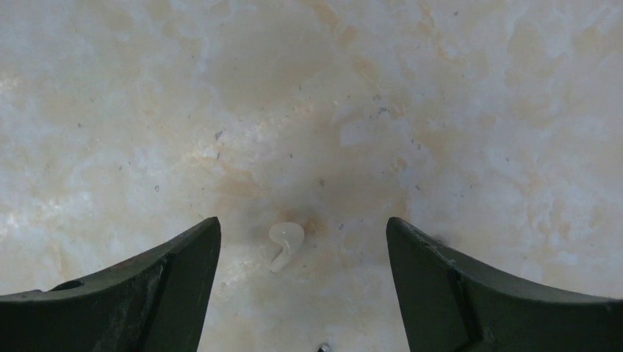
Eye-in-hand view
<question>does the point at <277, 42> sit further than 0.09 meters away from the lens
Return JSON.</question>
<answer>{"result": true}</answer>
<question>Less than 0.27 meters from the camera: is that where the point at <536, 59> is? Return JSON.</question>
<answer>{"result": true}</answer>
<question>What's the camera depth reading for the point at <156, 62>? Report lengths in meters. Return JSON.</question>
<answer>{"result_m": 0.166}</answer>
<question>What's the range from the camera to the point at <534, 254>? Report lengths in meters. Return JSON.</question>
<answer>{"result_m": 0.179}</answer>
<question>Depth estimate for the point at <40, 79>, please. Report lengths in meters. Return JSON.</question>
<answer>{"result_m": 0.167}</answer>
<question>I want to know how far the point at <599, 292> is from the camera. Report lengths in meters. Return JSON.</question>
<answer>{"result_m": 0.182}</answer>
<question>Work out how far the point at <19, 155> is from the camera's viewpoint. Report lengths in meters. Return JSON.</question>
<answer>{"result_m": 0.173}</answer>
